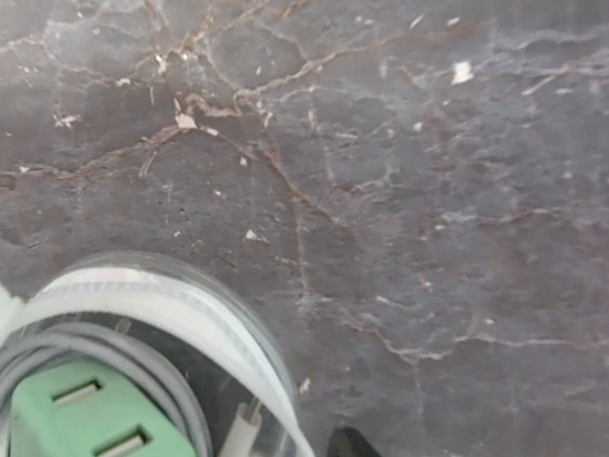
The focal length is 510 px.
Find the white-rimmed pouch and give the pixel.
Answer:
(180,289)

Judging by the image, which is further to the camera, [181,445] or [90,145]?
[90,145]

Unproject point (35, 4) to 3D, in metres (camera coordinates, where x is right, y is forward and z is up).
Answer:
(-0.073, 0.124, 0.058)

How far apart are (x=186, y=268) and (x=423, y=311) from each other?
0.057m

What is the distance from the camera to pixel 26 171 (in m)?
0.128

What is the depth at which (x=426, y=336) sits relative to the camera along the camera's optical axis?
137 mm

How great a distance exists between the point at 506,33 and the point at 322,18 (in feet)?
0.131

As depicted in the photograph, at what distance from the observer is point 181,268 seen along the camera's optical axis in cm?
13.3

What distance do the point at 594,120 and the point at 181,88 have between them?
92mm

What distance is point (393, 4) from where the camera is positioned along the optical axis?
0.425 feet

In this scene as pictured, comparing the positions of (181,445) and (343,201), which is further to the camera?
(343,201)

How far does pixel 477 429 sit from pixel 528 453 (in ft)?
0.036

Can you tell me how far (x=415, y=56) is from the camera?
131mm

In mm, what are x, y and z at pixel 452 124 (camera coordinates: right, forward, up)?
(32, 133, 23)

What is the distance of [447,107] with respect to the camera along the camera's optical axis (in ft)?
0.434

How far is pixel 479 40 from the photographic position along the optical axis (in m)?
0.131

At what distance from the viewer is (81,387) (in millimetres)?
102
